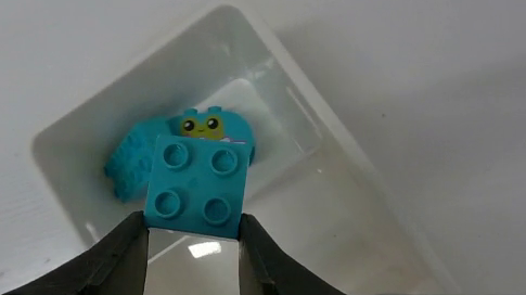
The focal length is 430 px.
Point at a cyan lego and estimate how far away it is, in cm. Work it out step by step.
Location: (197, 177)
Opposite edges: (150, 178), (243, 192)
Size in pixels = √((243 - 150)² + (192 - 178)²) = 94 px
True size ≈ 3.1 cm
Depth = focal length × true size / size in pixels = 430 × 3.1 / 94 = 14.2 cm
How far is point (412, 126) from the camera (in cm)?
28.7
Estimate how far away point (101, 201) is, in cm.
26.7
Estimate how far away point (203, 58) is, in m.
0.255
